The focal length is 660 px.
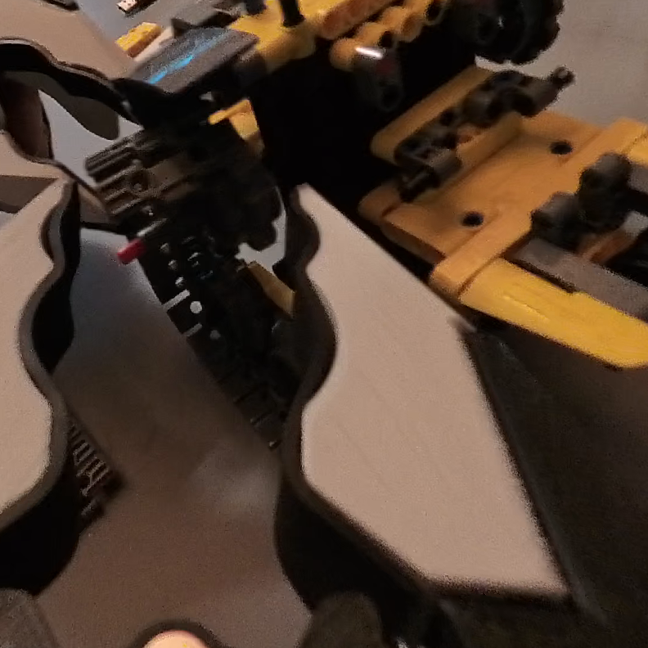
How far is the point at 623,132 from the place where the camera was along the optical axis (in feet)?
0.57

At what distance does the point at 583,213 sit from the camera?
161 millimetres

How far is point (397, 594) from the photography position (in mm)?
71

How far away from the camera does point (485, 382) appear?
9.2 centimetres

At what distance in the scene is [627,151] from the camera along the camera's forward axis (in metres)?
0.17

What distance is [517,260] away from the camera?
0.16 metres

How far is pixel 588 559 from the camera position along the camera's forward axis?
7.4cm

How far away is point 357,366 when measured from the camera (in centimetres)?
9.1

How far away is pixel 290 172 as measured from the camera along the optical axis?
0.579ft
